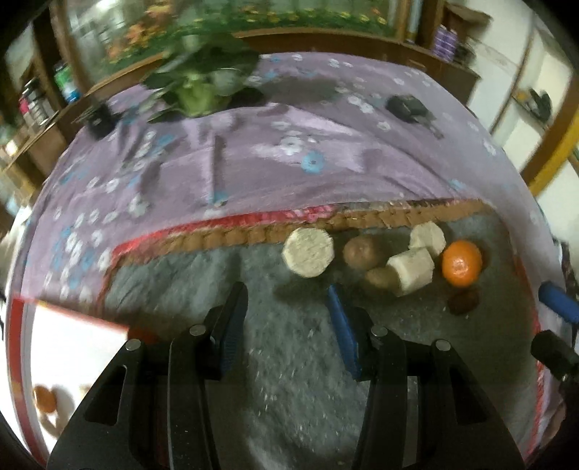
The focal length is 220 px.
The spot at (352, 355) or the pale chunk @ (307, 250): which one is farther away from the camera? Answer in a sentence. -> The pale chunk @ (307, 250) is further.
